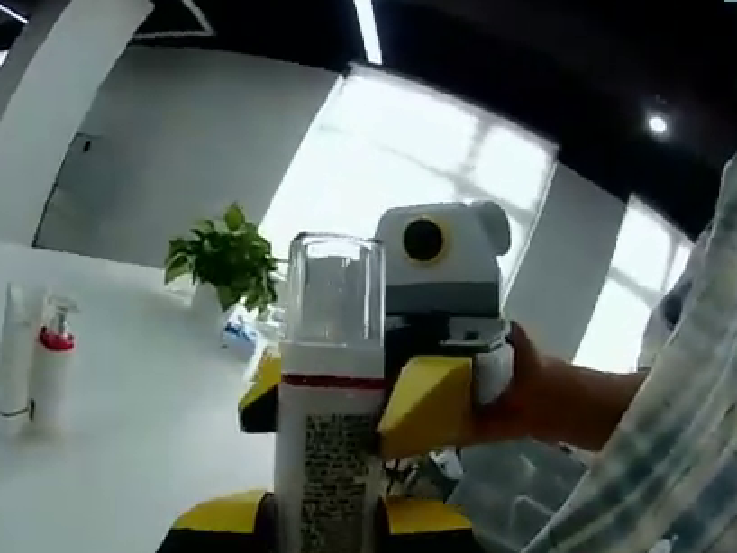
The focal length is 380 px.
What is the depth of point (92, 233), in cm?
287.3
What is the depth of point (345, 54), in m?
2.52
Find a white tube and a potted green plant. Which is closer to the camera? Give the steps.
White tube: pixel (328, 474), depth ≈ 9.0 cm
Potted green plant: pixel (224, 254), depth ≈ 111.1 cm
Comparison: 9.0 < 111.1
Closer to the camera: white tube
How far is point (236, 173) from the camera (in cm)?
266.0
